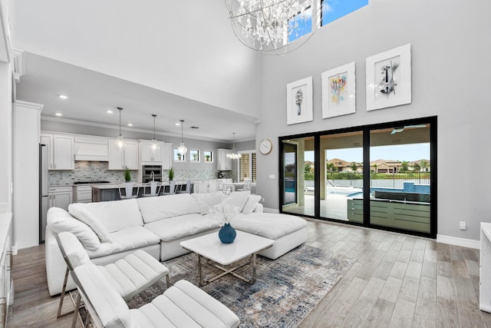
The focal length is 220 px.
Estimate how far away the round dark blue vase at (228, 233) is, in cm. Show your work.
Edges: (227, 223), (227, 244)
True size ≈ 24.8 cm
Size in pixels = 244 - 223 = 21 px
Distance from the camera = focal length · true size / size in pixels = 220 · 24.8 / 21 = 259.8 cm
